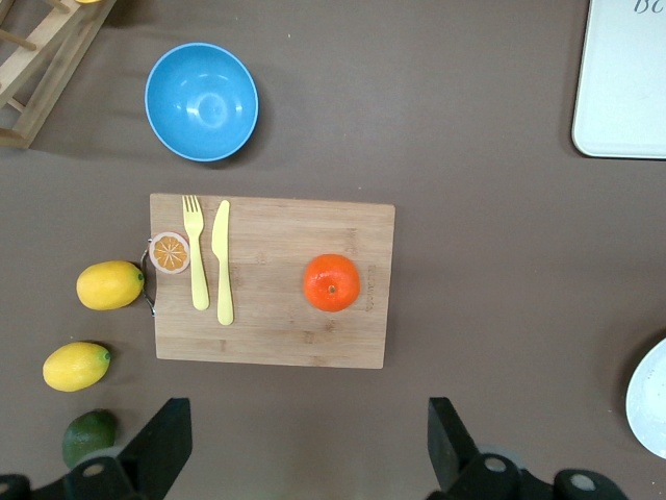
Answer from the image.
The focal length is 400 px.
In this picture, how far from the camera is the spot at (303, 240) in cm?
54.9 cm.
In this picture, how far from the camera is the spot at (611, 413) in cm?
61.8 cm.
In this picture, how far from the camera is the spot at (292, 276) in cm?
55.9 cm.
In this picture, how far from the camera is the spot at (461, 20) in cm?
51.2 cm.
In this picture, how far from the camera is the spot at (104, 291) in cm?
51.4 cm.
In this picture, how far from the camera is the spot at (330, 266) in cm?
50.5 cm.
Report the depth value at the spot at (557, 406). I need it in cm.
61.5 cm.
